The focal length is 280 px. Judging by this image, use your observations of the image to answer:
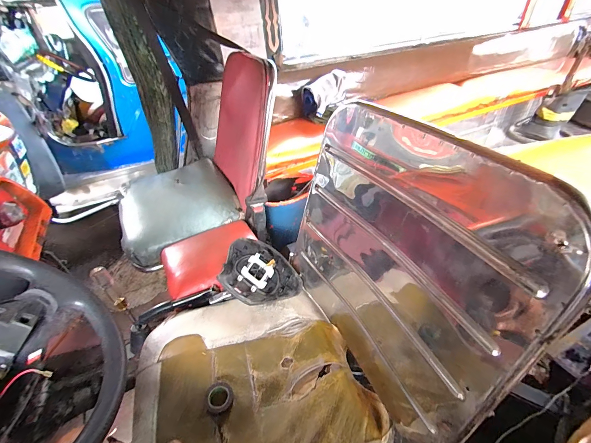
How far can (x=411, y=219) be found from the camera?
17.17 inches

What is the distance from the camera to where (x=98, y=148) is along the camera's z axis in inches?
93.83

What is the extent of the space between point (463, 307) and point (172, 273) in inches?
28.39

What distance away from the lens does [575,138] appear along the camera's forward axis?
1.040m

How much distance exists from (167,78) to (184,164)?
40.4 cm

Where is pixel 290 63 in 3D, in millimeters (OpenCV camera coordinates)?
(-27, -819, 1454)

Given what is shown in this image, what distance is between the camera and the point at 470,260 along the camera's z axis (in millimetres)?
357

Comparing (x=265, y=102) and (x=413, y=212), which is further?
(x=265, y=102)

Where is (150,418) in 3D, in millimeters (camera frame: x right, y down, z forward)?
(-272, 372, 529)

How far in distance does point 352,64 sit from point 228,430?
1.772 meters

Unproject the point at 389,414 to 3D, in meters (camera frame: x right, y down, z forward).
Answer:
(0.179, 0.366, 0.533)

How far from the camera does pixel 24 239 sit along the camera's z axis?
1.859ft

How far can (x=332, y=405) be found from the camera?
538 mm

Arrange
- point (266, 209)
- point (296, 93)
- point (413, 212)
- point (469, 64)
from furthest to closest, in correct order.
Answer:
point (469, 64) > point (296, 93) > point (266, 209) > point (413, 212)

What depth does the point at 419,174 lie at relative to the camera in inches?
16.57

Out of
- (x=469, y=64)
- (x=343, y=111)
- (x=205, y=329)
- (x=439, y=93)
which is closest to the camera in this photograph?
(x=343, y=111)

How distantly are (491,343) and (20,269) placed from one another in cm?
66.4

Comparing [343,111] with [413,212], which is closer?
[413,212]

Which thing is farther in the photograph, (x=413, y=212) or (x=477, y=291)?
(x=413, y=212)

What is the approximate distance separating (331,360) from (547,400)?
402mm

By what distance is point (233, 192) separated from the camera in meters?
1.160

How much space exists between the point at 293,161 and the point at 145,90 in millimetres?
741

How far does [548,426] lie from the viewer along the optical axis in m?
0.506
